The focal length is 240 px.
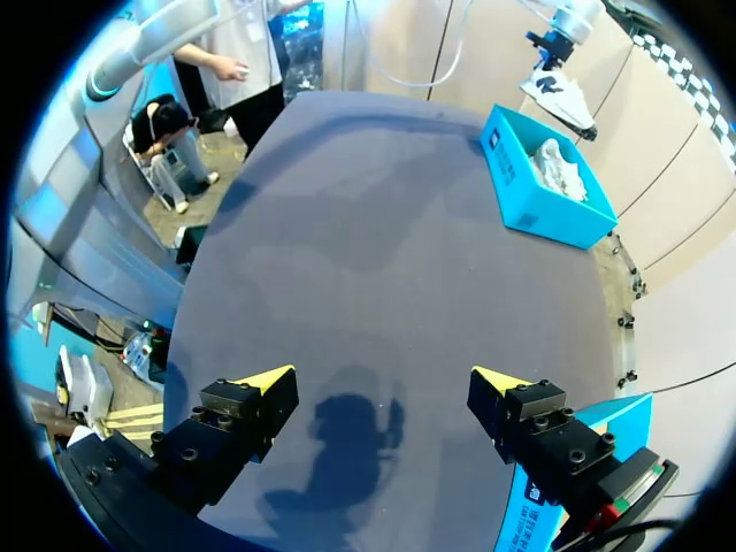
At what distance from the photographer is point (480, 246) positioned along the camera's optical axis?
1.484ft

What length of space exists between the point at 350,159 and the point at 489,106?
1574 mm

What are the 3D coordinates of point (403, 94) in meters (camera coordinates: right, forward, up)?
(0.148, 1.522, 1.516)

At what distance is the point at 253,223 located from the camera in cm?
42.4

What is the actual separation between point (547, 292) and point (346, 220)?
0.44m

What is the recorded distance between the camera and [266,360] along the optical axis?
1.084ft

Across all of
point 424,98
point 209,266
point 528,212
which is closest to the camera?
point 209,266

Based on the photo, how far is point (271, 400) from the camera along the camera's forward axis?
86mm

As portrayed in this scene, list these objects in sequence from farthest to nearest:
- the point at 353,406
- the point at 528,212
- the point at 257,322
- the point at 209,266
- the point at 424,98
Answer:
the point at 424,98 > the point at 528,212 > the point at 209,266 > the point at 257,322 > the point at 353,406

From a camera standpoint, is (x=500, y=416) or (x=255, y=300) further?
(x=255, y=300)

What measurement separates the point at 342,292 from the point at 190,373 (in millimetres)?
316

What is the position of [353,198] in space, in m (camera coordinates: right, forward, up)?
(-0.063, 0.468, 0.171)

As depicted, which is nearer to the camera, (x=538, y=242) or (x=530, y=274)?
(x=530, y=274)

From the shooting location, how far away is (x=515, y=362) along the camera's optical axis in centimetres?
36.5

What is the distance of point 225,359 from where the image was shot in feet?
1.05

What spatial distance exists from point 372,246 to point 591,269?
581 millimetres

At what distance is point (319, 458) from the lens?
11.03 inches

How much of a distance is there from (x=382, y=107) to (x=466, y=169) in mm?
375

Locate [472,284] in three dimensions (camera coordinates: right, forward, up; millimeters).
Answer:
(157, 417, -3)

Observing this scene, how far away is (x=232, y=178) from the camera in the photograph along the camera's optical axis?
1454 millimetres

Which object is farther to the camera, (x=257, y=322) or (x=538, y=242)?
(x=538, y=242)

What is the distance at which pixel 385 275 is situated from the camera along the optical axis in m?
0.41

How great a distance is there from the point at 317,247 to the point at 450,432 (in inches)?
14.99
